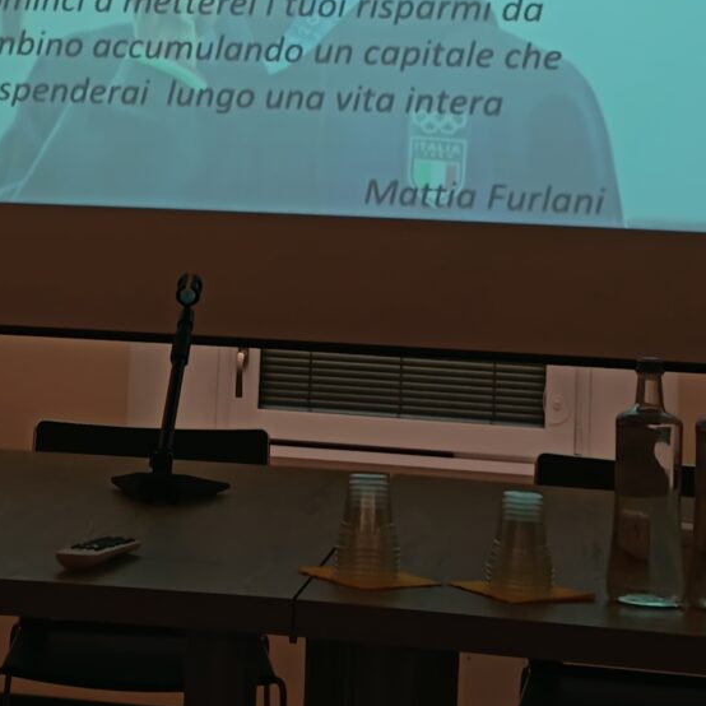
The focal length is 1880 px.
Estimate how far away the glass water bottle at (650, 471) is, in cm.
224.0
